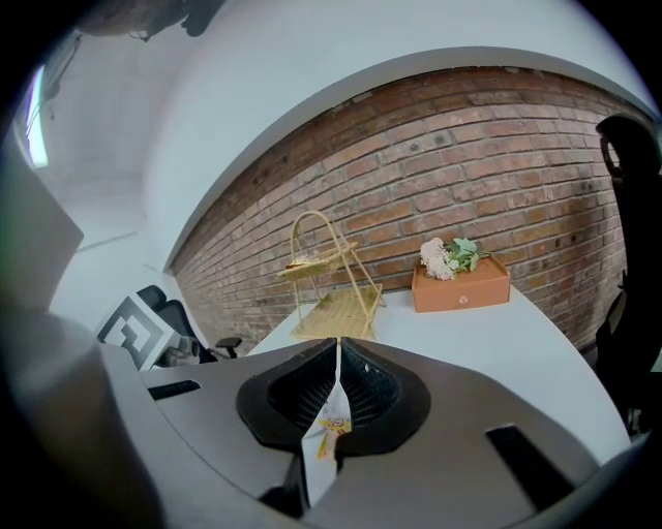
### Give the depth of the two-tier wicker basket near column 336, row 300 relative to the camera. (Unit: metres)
~0.576 metres.

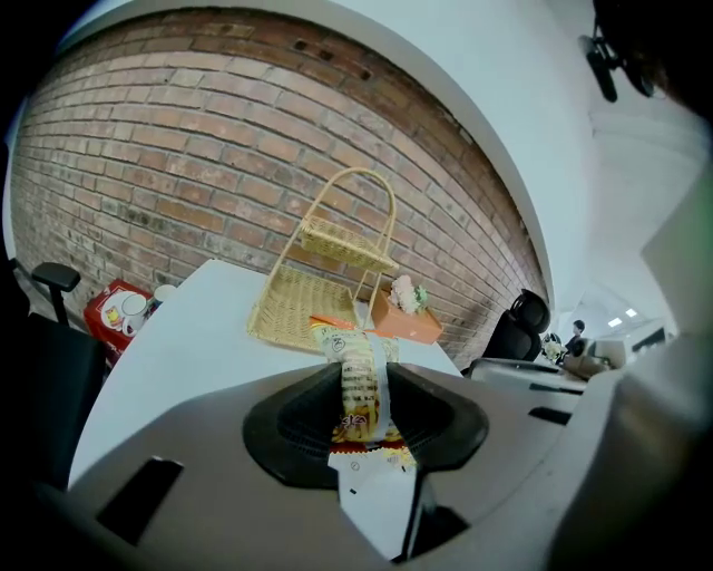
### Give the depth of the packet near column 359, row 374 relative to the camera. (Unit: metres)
~0.093 metres.

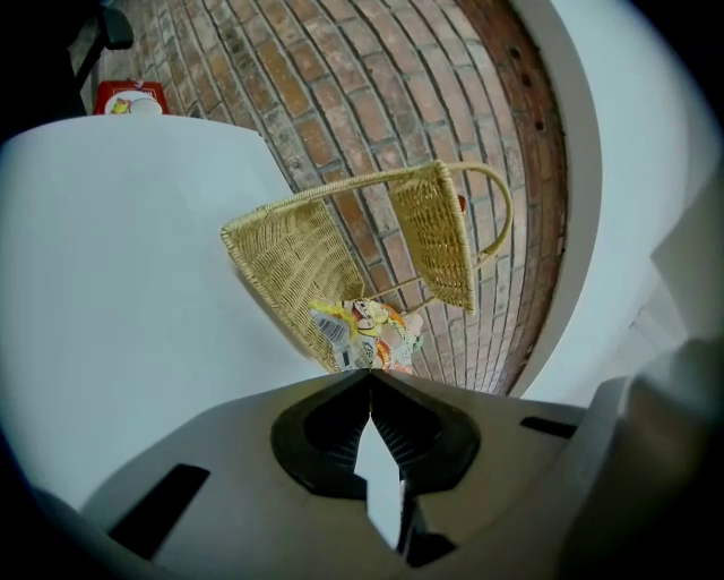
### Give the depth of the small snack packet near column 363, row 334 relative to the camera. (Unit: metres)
~0.108 metres.

